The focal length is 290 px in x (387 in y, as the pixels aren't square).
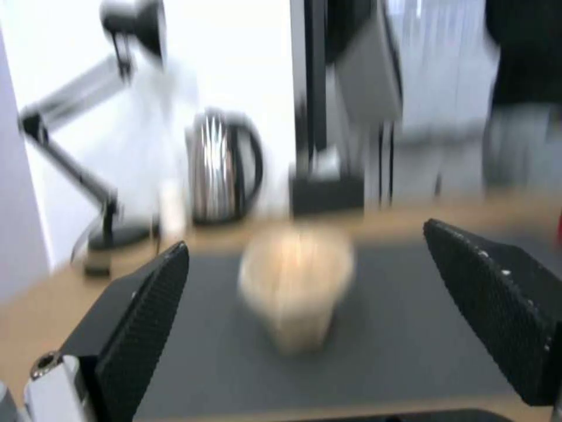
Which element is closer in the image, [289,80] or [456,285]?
[456,285]

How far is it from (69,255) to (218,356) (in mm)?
875

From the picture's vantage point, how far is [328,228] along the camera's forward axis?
2.422 ft

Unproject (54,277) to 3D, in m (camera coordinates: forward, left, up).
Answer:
(0.576, 0.461, -0.098)

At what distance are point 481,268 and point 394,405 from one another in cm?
22.0

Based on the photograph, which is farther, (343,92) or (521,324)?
(343,92)

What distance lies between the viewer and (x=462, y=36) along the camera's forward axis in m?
2.357

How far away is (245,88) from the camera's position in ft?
2.653

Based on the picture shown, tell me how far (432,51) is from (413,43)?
17.3 cm

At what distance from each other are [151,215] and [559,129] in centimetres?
132.4

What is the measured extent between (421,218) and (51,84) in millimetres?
1092

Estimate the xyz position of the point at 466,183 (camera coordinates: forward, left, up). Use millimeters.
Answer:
(2734, -1808, 221)

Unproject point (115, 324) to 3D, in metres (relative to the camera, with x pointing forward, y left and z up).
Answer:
(0.073, 0.043, -0.022)

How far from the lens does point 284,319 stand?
311 mm

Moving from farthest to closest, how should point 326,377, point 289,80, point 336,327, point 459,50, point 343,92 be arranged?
point 459,50
point 343,92
point 289,80
point 336,327
point 326,377

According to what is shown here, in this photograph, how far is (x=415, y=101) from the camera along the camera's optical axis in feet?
8.262

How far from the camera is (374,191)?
273.0 centimetres

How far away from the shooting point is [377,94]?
1740 millimetres

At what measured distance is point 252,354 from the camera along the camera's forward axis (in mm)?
337

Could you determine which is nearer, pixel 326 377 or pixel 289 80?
pixel 326 377

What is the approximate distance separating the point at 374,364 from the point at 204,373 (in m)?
0.189

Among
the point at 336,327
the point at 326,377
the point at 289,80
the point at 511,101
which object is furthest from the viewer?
the point at 511,101

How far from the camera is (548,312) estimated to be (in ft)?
0.225
